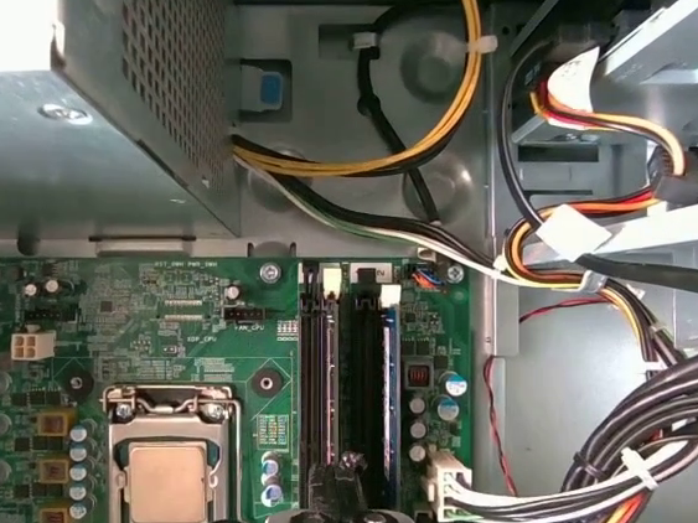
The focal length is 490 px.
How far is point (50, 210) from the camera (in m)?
0.142
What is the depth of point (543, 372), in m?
0.207
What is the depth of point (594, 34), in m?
0.131
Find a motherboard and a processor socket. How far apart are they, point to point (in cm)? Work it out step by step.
Motherboard: at (108, 405), depth ≈ 18.9 cm
Processor socket: at (165, 492), depth ≈ 18.6 cm
Offset across the image ≈ 4.0 cm
Depth offset = 18.9 - 18.6 = 0.3 cm
Total distance = √(offset across the image² + depth offset²) = √(4.0² + 0.3²) = 4.0 cm
